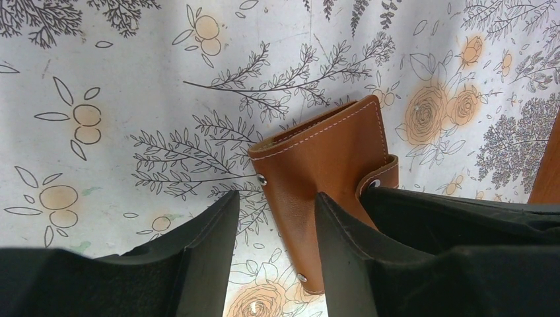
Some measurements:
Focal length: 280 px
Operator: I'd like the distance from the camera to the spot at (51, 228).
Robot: Roughly 0.119 metres.
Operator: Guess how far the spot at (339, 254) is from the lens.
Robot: I'd say 0.092 metres.
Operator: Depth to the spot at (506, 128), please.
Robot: 0.242 metres from the camera.
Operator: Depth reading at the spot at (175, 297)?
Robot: The depth is 0.061 metres.
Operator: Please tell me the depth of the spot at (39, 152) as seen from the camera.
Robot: Close to 0.110 metres.
